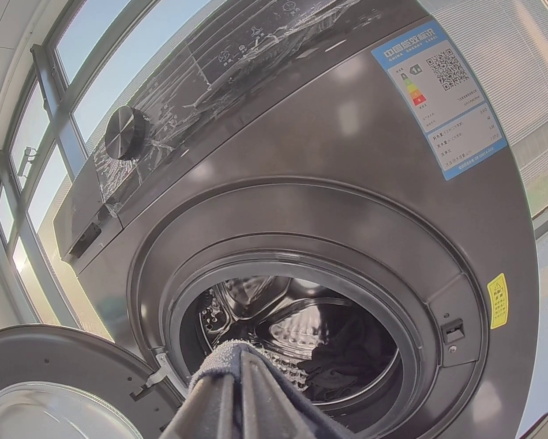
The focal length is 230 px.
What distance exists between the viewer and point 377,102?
0.159m

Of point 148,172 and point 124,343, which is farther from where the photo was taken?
point 124,343

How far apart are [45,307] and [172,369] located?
279.8 cm

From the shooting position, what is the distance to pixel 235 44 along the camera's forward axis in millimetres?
171

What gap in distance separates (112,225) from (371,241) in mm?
298

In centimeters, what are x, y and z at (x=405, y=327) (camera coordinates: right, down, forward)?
(12.4, 9.6, 18.7)

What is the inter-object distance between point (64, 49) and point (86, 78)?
1.795ft

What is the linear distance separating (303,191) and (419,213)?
95mm

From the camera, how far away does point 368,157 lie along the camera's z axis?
17.0 cm

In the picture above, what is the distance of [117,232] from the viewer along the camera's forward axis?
255 millimetres

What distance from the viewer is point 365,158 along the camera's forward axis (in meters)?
0.171

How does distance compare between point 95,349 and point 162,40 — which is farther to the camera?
point 162,40

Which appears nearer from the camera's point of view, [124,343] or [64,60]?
[124,343]

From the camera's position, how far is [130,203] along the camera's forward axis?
234 mm

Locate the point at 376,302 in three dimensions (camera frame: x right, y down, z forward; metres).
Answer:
(0.092, 0.071, 0.191)

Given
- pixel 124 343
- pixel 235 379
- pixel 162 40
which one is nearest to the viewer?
pixel 235 379

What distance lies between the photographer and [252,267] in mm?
215

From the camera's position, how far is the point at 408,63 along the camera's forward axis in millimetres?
147

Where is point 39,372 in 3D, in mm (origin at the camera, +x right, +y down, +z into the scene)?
(-324, 219, 175)

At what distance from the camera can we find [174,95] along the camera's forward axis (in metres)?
0.194

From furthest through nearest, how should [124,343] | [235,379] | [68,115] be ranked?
[68,115]
[124,343]
[235,379]

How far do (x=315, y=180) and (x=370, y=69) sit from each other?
3.86 inches

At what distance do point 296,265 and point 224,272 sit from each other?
2.91 inches
